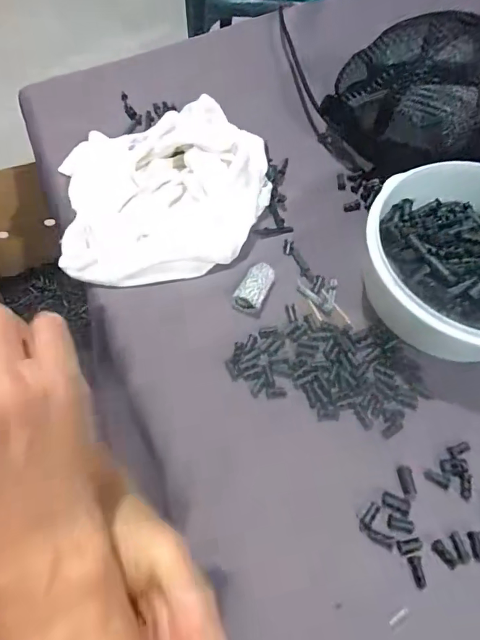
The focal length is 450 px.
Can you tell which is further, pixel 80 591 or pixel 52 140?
pixel 52 140

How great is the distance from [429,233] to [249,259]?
156 mm

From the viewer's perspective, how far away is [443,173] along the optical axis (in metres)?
0.370

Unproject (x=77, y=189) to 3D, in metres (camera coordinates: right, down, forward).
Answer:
(-0.164, -0.134, 0.430)

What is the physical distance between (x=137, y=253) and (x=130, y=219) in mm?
33

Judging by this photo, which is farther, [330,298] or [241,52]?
[241,52]

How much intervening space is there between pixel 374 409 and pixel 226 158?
0.249m

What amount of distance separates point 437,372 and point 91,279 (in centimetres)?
30.6

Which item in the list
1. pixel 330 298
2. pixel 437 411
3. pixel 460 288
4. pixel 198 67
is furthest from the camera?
pixel 198 67

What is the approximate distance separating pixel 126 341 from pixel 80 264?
0.084 meters

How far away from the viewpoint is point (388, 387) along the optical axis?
14.56 inches

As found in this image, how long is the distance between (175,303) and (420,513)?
0.245 m

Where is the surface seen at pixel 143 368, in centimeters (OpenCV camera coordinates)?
(-8.6, 3.8, 40.0)

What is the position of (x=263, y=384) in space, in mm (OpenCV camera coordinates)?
(17, 48, 374)

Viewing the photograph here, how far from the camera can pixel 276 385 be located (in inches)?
14.71

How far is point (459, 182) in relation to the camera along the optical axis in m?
0.376

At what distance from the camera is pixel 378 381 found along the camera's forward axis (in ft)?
1.219

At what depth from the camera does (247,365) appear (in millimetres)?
378

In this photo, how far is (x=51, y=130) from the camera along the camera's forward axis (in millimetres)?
547

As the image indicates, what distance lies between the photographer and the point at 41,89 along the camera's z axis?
0.515m

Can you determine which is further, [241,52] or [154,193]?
[241,52]

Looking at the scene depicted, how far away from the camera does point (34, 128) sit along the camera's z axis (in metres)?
0.544

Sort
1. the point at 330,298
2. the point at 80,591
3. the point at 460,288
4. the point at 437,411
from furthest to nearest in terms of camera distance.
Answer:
the point at 330,298, the point at 437,411, the point at 460,288, the point at 80,591
